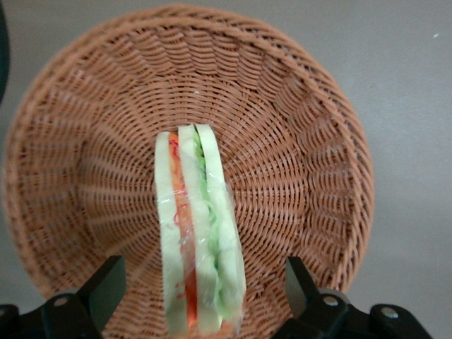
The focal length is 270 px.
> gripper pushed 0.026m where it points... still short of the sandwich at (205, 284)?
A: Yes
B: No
B
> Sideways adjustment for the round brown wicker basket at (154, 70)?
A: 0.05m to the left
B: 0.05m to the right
A
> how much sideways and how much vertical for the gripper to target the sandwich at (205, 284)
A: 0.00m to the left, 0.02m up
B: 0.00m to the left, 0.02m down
B
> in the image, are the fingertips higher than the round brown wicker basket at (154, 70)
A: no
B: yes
A
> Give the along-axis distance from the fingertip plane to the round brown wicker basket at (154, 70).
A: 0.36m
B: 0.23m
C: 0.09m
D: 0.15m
C
